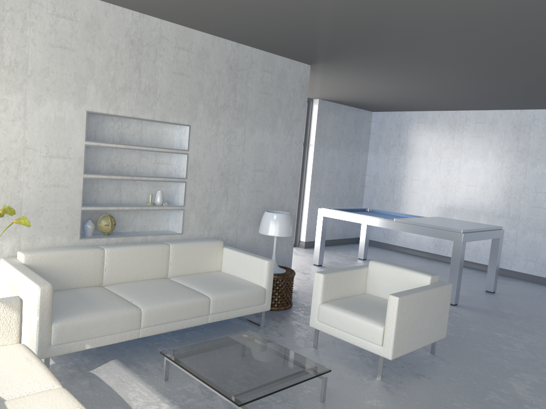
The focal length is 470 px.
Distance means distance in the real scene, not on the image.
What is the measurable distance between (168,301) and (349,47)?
2698 mm

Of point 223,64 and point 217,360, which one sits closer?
point 217,360

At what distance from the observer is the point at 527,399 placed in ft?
10.3

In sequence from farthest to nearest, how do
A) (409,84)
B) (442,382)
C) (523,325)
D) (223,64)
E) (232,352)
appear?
(409,84) > (523,325) > (223,64) > (442,382) > (232,352)

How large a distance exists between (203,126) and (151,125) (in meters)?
0.46

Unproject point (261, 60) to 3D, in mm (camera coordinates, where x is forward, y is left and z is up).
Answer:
(4687, 114, 1430)

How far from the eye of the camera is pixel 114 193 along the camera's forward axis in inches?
159

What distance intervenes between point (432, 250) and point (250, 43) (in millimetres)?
5110

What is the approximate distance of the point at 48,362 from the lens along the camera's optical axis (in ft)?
9.19

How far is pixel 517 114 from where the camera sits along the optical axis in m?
7.01

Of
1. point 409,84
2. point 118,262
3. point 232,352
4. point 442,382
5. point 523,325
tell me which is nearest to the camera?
point 232,352

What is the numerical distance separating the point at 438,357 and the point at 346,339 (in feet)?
2.78

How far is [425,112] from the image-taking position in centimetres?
808

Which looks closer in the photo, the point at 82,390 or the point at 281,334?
the point at 82,390

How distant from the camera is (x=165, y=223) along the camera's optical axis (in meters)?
4.41

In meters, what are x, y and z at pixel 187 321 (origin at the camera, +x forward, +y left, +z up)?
(3.44, 0.62, -0.85)

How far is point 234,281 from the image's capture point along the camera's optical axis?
3.98 m

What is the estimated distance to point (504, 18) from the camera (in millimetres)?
3141

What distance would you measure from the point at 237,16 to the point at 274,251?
2.19 m

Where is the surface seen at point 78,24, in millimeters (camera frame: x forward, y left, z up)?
(3448, 1421, 1316)

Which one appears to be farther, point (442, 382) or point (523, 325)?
point (523, 325)

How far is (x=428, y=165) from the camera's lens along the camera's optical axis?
8.03 m

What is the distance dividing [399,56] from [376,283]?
2.12m
